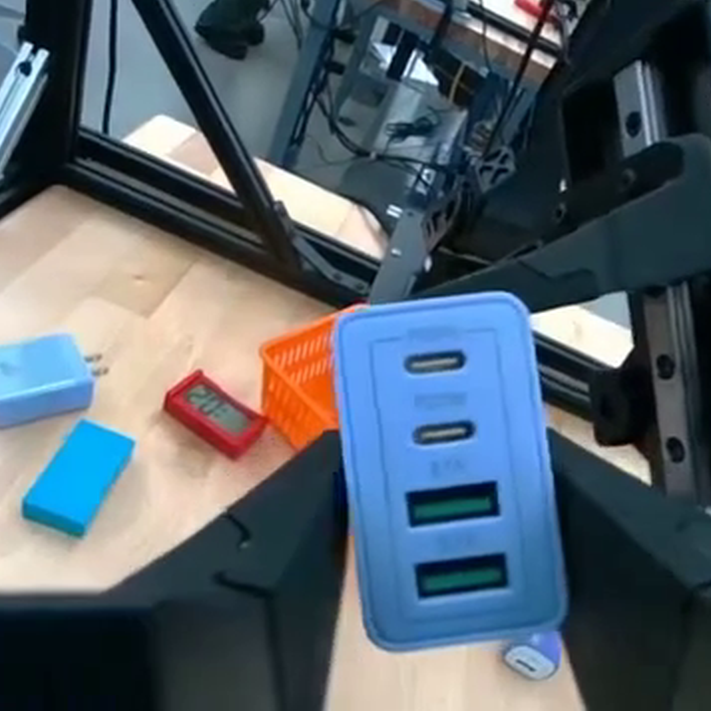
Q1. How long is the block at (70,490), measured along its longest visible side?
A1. 62 millimeters

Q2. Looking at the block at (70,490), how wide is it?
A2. 35 millimeters

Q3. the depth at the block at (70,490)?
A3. 348 millimeters

